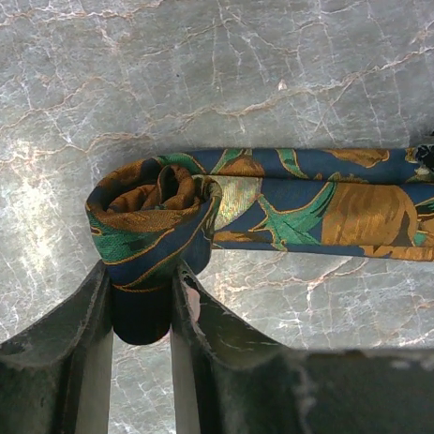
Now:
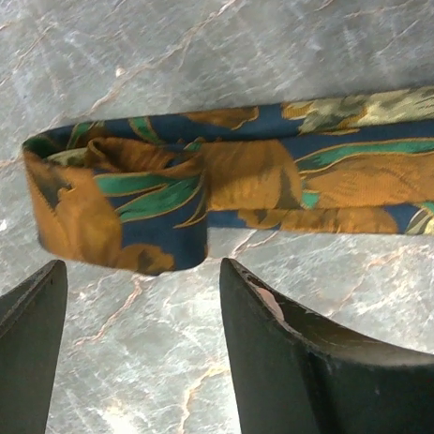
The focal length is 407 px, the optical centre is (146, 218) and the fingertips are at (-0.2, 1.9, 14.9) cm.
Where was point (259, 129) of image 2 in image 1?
[387, 170]
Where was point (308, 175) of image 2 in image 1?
[423, 218]
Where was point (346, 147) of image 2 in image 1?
out of view
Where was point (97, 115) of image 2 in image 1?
[246, 120]
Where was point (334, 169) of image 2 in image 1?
out of view
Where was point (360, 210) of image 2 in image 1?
out of view
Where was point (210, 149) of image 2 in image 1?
[345, 188]
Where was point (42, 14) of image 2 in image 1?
[229, 4]
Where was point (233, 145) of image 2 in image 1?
[364, 187]
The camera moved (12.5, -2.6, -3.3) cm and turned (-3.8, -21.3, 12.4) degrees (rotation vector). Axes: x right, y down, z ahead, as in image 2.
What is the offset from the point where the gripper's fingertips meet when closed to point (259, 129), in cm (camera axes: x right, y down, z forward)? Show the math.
Match in image 1: (387, 170)
Lens distortion: small
Corrected for the turn = (387, 170) rotated by (3.8, 21.3, -12.4) degrees = (642, 25)
Disparity in x = 642 - 259 = 383 px
Pixels from centre = 642 - 146 = 496 px
Depth = (focal length × move right - pixels from centre × move ahead) / disparity = (407 × 12.5 - 496 × (-3.3)) / 383 = (5087.5 - (-1636.8)) / 383 = 6724.3 / 383 = 17.6 cm
Right of the camera = (x - centre x) × depth / focal length = (259 - 146) × 17.6 / 407 = 4.9 cm
Down from the camera = (y - centre y) × depth / focal length = (129 - 218) × 17.6 / 407 = -3.8 cm
Offset = (right, down, depth) - fingertips = (4.9, -3.8, 17.6) - (-0.2, 1.9, 14.9) = (5.1, -5.7, 2.7) cm
Between the fingers? no
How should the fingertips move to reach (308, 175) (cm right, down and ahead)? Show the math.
Match in image 1: (423, 218)
Lens distortion: small
Corrected for the turn = (423, 218) rotated by (3.8, 21.3, -12.4) degrees = (728, 75)
Disparity in x = 728 - 308 = 420 px
Pixels from centre = 728 - 146 = 582 px
Depth = (focal length × move right - pixels from centre × move ahead) / disparity = (407 × 12.5 - 582 × (-3.3)) / 420 = (5087.5 - (-1920.6)) / 420 = 7008.1 / 420 = 16.7 cm
Right of the camera = (x - centre x) × depth / focal length = (308 - 146) × 16.7 / 407 = 6.6 cm
Down from the camera = (y - centre y) × depth / focal length = (175 - 218) × 16.7 / 407 = -1.8 cm
Offset = (right, down, depth) - fingertips = (6.6, -1.8, 16.7) - (-0.2, 1.9, 14.9) = (6.8, -3.7, 1.8) cm
Between the fingers? no
